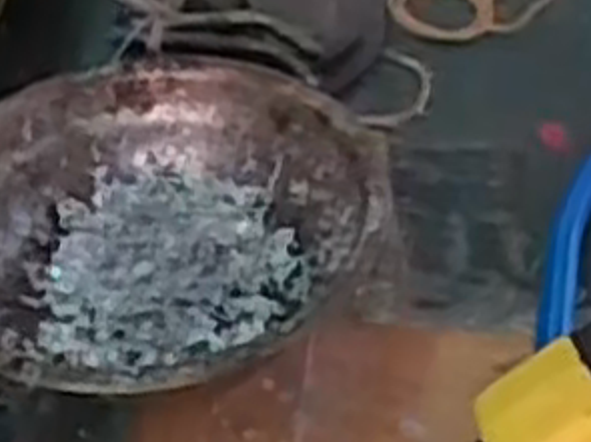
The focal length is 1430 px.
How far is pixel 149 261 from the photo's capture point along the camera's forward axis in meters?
0.407

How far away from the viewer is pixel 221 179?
433 mm

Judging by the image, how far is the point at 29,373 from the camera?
1.123 feet

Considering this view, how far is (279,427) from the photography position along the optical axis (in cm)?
37.7

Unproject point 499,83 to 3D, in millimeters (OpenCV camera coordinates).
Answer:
(66, -45, 471)

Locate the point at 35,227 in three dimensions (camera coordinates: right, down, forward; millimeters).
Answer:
(-77, 2, 423)

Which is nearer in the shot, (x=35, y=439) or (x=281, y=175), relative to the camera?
(x=35, y=439)

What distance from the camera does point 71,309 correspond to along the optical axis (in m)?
0.402

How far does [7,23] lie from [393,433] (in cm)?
21.7

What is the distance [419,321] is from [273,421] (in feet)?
0.178

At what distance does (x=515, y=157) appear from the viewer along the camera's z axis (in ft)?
1.480

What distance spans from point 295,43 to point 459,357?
12.7 cm

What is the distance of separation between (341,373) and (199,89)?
100 mm

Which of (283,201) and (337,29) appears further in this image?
(337,29)

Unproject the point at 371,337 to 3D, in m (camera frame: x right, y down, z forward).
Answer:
(0.021, 0.032, 0.398)

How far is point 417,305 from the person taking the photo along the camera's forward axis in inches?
16.11

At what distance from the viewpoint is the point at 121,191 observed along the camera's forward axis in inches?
16.93

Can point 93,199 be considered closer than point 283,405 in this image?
No

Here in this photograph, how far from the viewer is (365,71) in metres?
0.474

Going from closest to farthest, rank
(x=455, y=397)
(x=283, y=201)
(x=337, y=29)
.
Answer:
(x=455, y=397), (x=283, y=201), (x=337, y=29)

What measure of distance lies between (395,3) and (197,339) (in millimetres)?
164

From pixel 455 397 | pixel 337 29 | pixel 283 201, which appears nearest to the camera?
pixel 455 397

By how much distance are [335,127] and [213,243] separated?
48mm
